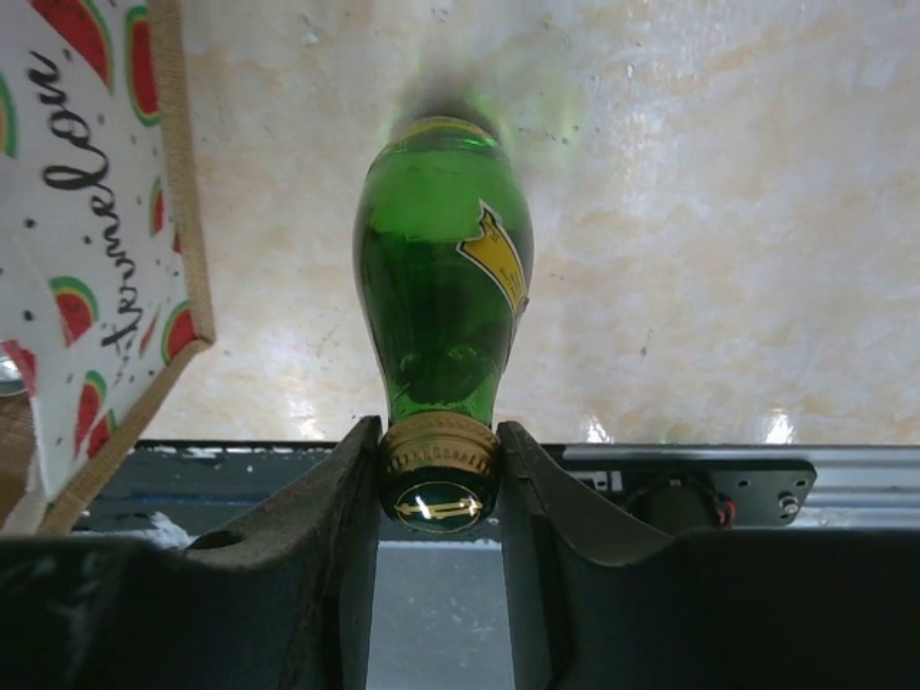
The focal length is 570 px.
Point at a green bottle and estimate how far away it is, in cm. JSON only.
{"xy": [442, 223], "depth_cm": 16.9}
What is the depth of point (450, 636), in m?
0.596
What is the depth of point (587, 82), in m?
0.247
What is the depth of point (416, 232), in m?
0.167
